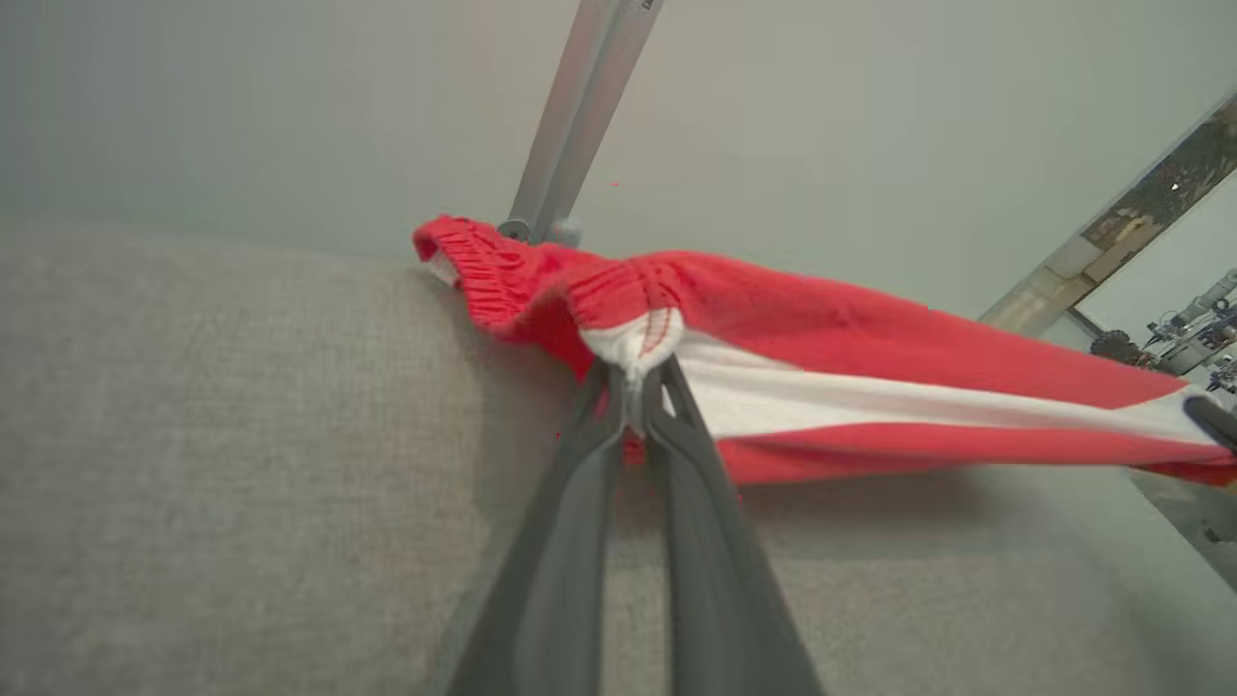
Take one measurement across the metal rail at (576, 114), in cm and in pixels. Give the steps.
True size: about 5.7 cm
Endpoints: (545, 103), (607, 126)
Size in pixels = sqrt((607 - 545)^2 + (126 - 103)^2) = 66 px
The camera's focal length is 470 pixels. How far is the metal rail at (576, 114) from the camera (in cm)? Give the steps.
Distance from the camera = focal length * true size / size in pixels = 470 * 5.7 / 66 = 40.6 cm
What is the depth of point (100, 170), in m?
0.31
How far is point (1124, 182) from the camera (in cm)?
69.1
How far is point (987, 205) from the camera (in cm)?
64.1
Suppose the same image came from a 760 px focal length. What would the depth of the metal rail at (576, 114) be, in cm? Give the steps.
Distance from the camera = focal length * true size / size in pixels = 760 * 5.7 / 66 = 65.6 cm
